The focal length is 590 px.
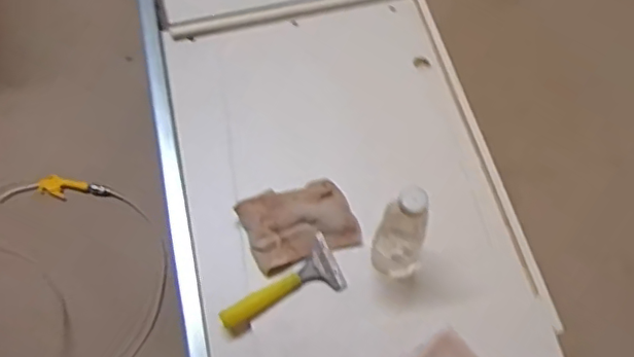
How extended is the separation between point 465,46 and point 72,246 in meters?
1.499

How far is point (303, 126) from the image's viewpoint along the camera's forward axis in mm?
1206

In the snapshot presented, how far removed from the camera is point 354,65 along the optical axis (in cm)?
121.7

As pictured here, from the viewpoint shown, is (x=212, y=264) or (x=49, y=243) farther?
(x=49, y=243)

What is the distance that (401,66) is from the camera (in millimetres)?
1213

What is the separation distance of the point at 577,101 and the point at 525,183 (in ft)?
1.140

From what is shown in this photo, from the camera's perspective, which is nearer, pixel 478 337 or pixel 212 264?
pixel 478 337

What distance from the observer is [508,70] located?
7.147ft

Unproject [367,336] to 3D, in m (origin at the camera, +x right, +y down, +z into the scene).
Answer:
(0.080, 0.248, 0.942)

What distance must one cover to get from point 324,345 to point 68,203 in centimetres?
91.4

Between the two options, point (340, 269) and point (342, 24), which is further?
point (342, 24)

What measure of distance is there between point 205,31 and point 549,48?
141.8 cm

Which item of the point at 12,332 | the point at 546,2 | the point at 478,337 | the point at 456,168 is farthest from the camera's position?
the point at 546,2

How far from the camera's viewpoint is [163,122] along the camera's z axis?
1.341 metres

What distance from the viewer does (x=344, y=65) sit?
47.98 inches

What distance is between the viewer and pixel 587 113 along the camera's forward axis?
6.940 feet

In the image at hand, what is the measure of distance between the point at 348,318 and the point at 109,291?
0.743 metres

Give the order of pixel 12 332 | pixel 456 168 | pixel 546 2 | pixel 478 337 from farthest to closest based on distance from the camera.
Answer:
1. pixel 546 2
2. pixel 12 332
3. pixel 456 168
4. pixel 478 337

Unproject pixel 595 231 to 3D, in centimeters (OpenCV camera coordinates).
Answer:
(95.4, 18.2, 204.6)

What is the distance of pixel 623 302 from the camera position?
193.7 cm

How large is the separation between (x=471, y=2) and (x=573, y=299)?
1.098m

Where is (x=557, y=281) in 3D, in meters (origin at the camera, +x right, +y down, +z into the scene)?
(0.823, 0.351, 2.050)

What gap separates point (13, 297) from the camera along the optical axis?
57.48 inches
